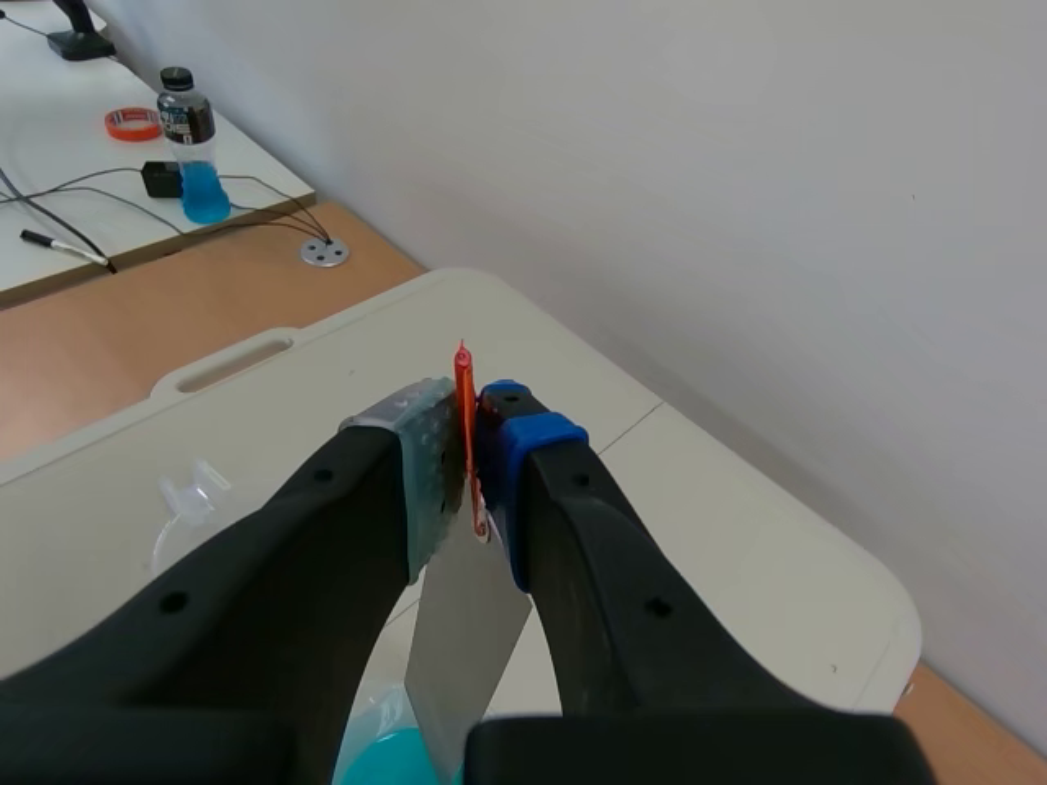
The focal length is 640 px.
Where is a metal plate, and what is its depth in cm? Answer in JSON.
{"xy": [321, 254], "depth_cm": 99.8}
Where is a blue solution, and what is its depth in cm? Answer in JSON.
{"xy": [205, 200], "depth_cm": 98.3}
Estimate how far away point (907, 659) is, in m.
0.459
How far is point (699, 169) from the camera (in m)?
0.618
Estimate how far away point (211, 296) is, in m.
0.901
